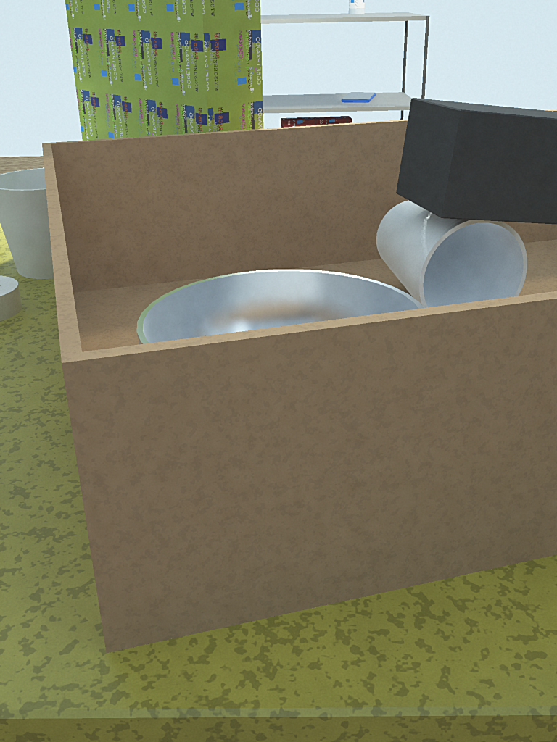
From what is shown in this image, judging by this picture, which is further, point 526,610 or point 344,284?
point 344,284

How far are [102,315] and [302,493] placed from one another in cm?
34.4

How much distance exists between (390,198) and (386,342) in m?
0.433

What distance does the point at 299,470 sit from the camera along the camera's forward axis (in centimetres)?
28.3

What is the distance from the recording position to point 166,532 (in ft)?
0.914

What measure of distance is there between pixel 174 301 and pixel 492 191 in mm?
215

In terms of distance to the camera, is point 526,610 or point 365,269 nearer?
point 526,610

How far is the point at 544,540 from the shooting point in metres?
0.334

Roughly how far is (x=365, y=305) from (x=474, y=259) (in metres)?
0.169

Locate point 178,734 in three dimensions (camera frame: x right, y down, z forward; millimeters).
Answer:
(-35, 126, 274)

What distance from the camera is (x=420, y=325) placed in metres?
0.272

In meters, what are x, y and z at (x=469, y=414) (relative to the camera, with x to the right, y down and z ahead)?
(0.071, 0.016, 0.294)

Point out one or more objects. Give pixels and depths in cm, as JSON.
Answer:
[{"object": "box", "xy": [480, 161], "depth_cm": 49.0}]

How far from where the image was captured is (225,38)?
0.603m

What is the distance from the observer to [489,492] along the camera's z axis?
12.35 inches

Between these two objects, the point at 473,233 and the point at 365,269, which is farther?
the point at 365,269

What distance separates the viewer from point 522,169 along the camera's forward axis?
0.499 m

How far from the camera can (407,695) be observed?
274mm
